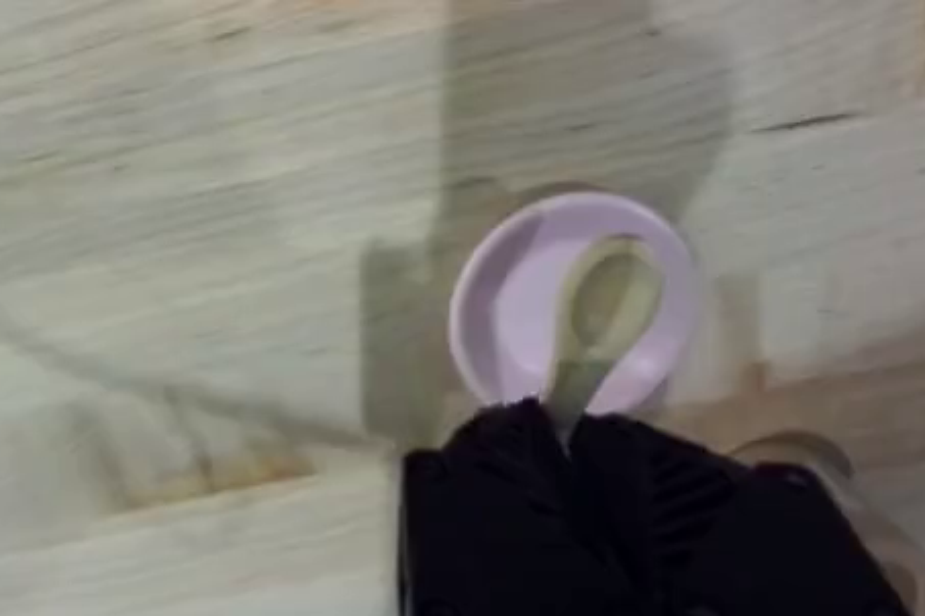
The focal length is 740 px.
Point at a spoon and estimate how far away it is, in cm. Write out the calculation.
Position in the image: (611, 286)
Edge pixels: (559, 310), (622, 355)
Apparent size = sqrt((622 - 559)**2 + (355 - 310)**2) = 77 px
Actual size ~ 2.1 cm
Distance from the camera = focal length * actual size / apparent size = 740 * 2.1 / 77 = 20.2 cm
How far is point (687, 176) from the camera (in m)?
0.231
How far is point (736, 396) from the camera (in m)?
0.265
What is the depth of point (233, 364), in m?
0.249
